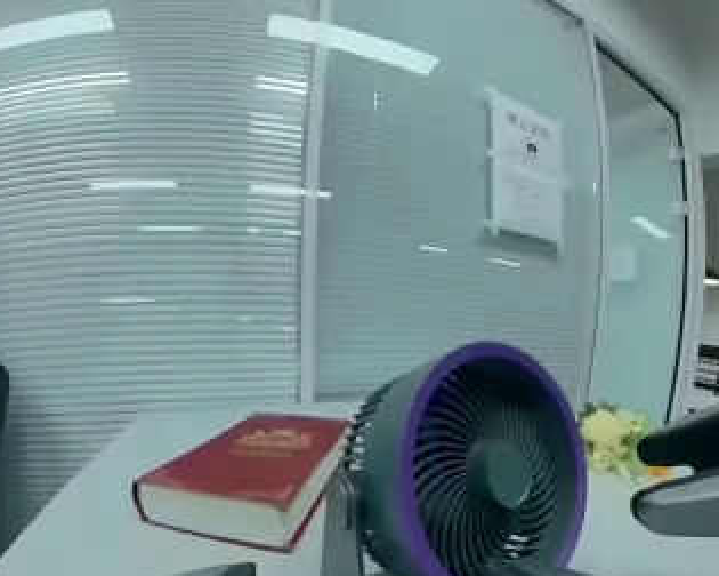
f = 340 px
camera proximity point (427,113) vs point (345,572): point (345,572)
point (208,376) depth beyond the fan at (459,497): 60.4 centimeters
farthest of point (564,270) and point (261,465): point (564,270)
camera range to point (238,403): 76.4 centimeters
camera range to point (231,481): 28.4 centimeters
